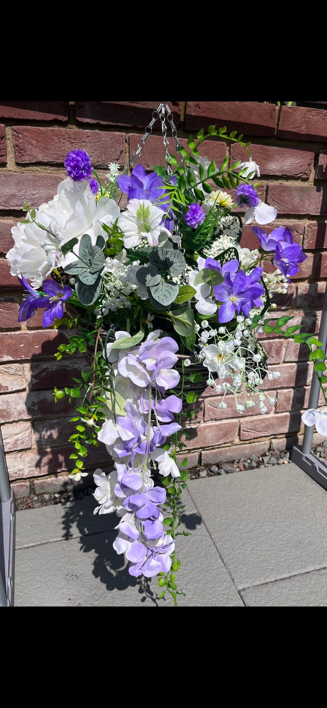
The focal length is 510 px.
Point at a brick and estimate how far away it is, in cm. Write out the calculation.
Position in the image: (66, 142)
Opposite edges: (0, 144), (123, 148)
Span in pixels = sqrt((123 - 0)^2 + (148 - 144)^2) = 123 px
Physical span: about 23.9 cm
Distance from the camera = focal length * physical span / span in pixels = 510 * 23.9 / 123 = 99.1 cm
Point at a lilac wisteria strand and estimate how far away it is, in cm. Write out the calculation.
Position in the image: (141, 451)
Opposite edges: (137, 574), (151, 332)
Span in pixels = sqrt((151 - 137)^2 + (574 - 332)^2) = 242 px
Physical span: about 33.8 cm
Distance from the camera = focal length * physical span / span in pixels = 510 * 33.8 / 242 = 71.2 cm
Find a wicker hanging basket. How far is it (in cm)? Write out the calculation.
Position in the image: (182, 357)
Opposite edges: (66, 308), (206, 382)
Span in pixels = sqrt((206 - 66)^2 + (382 - 308)^2) = 158 px
Physical span: about 23.5 cm
Distance from the camera = focal length * physical span / span in pixels = 510 * 23.5 / 158 = 75.9 cm
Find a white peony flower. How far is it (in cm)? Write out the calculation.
Position in the image: (64, 225)
Opposite edges: (11, 268), (106, 197)
Span in pixels = sqrt((106 - 11)^2 + (268 - 197)^2) = 119 px
Physical span: about 16.0 cm
Distance from the camera = focal length * physical span / span in pixels = 510 * 16.0 / 119 = 68.6 cm
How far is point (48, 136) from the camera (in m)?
0.98
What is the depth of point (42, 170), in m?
1.00
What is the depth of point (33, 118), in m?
0.96
